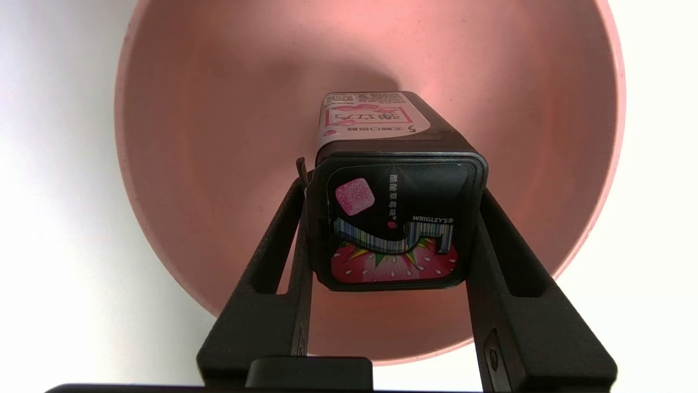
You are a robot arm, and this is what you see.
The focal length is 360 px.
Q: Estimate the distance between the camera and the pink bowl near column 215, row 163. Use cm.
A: Approx. 14.6 cm
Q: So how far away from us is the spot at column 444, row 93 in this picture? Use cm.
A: Approx. 16.4 cm
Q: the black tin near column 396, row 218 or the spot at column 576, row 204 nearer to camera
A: The black tin near column 396, row 218
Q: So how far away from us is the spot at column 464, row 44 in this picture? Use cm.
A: Approx. 15.0 cm
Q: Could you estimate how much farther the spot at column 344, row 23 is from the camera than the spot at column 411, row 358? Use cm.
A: Approx. 2.4 cm
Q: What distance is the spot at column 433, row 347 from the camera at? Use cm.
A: Approx. 13.2 cm
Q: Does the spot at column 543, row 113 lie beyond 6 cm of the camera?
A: Yes
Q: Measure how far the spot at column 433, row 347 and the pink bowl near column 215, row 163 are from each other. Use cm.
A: Approx. 11.0 cm
